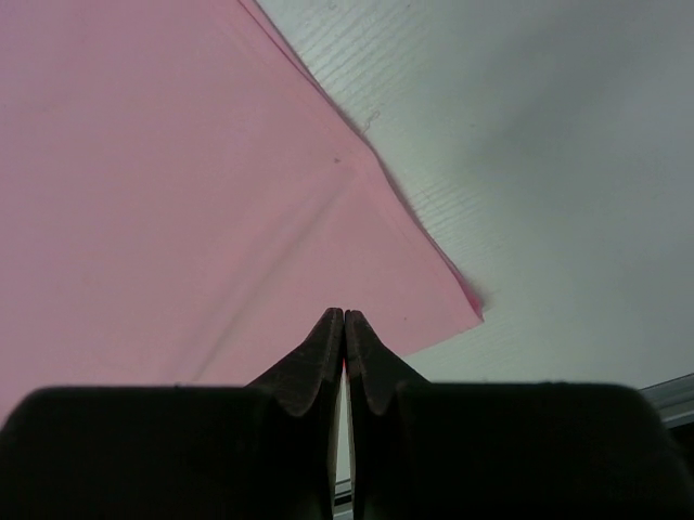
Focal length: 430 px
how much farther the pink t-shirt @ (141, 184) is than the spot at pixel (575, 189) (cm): 4.5
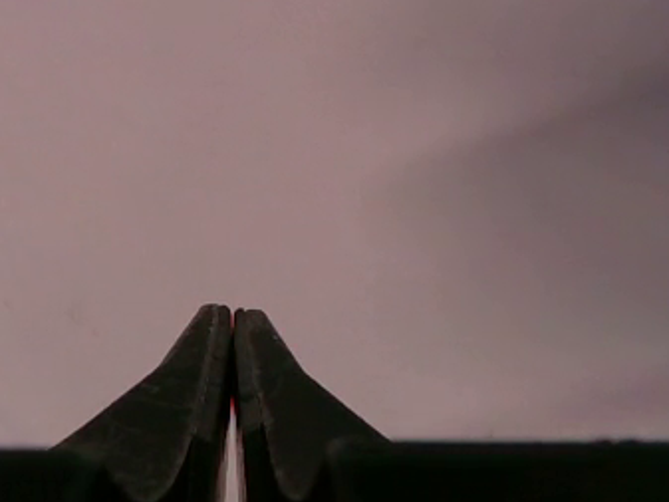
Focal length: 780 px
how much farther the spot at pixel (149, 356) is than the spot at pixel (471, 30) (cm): 7.9
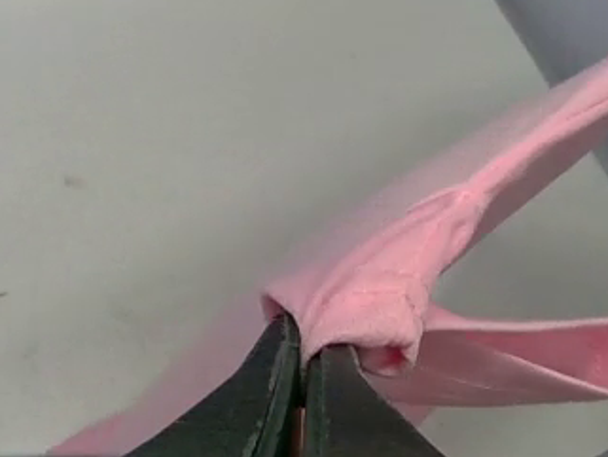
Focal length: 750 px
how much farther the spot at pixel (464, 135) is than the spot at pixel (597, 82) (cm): 68.7
